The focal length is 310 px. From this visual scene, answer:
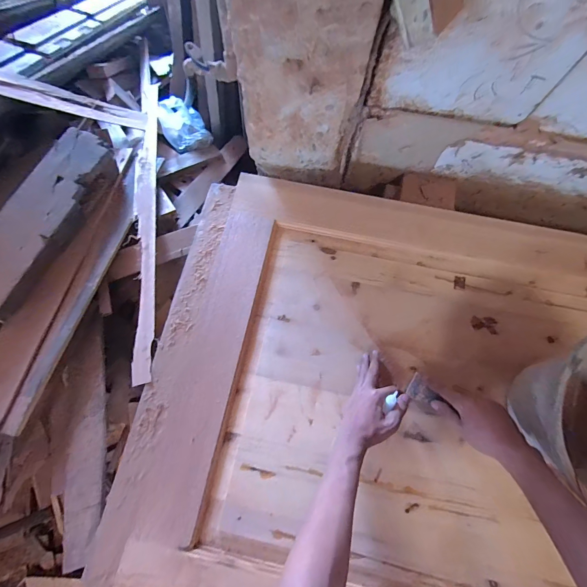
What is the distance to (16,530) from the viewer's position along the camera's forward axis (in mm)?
1062

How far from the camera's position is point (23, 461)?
930 millimetres

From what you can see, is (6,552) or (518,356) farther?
(6,552)

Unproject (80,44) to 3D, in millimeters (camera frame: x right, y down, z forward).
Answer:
(-740, -864, 1068)

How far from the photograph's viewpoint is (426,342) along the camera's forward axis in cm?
60.2

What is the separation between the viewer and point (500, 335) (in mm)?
608

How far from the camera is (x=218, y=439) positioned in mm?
546

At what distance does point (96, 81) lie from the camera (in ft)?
3.485

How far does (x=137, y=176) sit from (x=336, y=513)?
0.912 meters

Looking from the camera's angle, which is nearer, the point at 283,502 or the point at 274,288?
the point at 283,502

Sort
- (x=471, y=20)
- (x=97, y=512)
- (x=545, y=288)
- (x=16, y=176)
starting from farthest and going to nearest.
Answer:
(x=16, y=176)
(x=545, y=288)
(x=97, y=512)
(x=471, y=20)

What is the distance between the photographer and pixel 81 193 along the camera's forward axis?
74.2 cm

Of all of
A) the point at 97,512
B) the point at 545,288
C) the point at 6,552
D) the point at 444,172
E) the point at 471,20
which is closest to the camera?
the point at 471,20

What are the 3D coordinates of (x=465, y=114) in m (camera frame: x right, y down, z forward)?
(0.345, -0.360, 0.618)

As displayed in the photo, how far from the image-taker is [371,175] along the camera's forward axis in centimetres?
82.8

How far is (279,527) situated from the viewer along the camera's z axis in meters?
0.504

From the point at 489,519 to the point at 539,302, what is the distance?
0.409m

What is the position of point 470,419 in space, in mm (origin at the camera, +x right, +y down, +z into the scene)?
(275, 196, 477)

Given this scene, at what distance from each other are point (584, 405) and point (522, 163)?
0.505 meters

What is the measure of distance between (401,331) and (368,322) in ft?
0.225

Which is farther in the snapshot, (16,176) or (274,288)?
(16,176)

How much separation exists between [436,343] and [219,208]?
550mm

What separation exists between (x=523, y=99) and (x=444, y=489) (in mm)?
719
